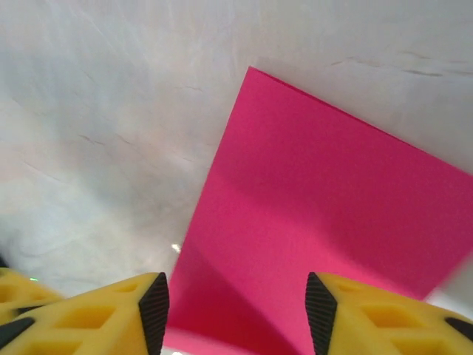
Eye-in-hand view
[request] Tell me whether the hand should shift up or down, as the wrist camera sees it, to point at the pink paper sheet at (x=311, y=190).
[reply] up
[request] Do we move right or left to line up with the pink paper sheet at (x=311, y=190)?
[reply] right
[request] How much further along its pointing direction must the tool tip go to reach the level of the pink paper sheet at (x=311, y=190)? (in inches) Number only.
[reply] 1.2
